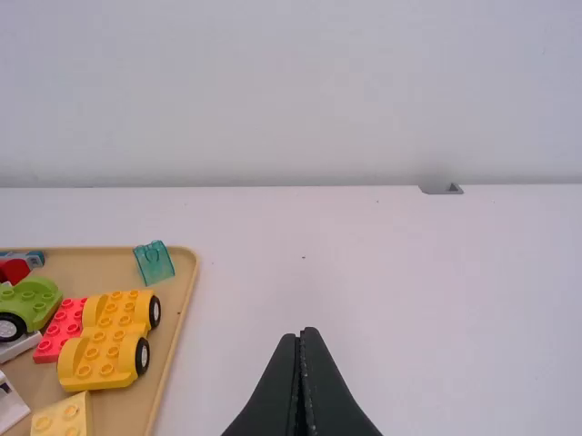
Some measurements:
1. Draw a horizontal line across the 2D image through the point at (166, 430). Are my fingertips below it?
No.
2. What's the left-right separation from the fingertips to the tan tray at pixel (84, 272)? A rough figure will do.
The lateral move that lines the hand up with the tan tray is 24cm to the left.
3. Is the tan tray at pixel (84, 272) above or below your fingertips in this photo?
The tan tray at pixel (84, 272) appears above the fingertips in the photo.
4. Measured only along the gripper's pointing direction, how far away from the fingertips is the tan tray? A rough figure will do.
The along-axis distance from the fingertips to the tan tray works out to 25cm.
